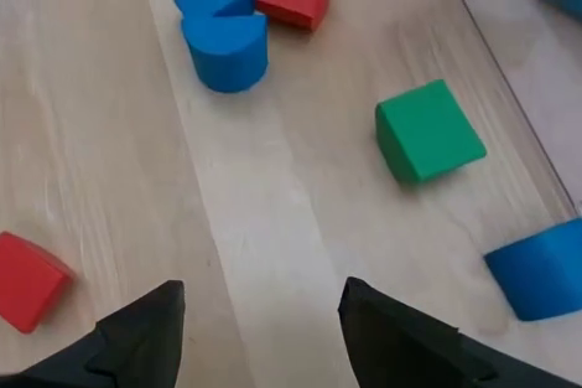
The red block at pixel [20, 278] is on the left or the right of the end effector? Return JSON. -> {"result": "left"}
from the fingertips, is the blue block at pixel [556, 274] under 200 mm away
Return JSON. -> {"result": true}
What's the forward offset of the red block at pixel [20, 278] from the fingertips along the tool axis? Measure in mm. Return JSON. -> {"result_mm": 57}
